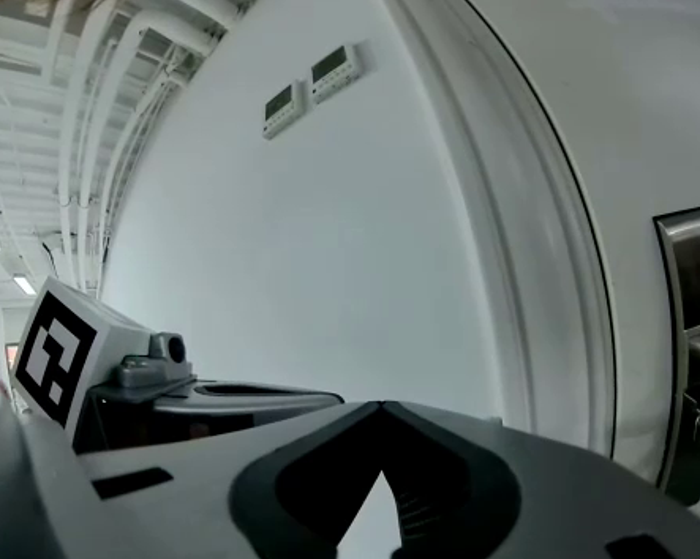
How far away does pixel (463,202) sit from the point where this was shot?
Maybe 18.8 cm.
How far away does pixel (301,333) sit from the point where this was shot?
Maybe 33.8 cm.
How far away does pixel (302,363) sit from the point where this was shot?
Maybe 33.8 cm.
How far away does pixel (563,245) sit from the point where this was shot?
Maybe 15.2 cm.
How far away does pixel (308,182) sit from the point where this was shot?
Maybe 32.9 cm.
How far away does pixel (432,310) sit from the point where this was shot?
Maybe 23.4 cm.
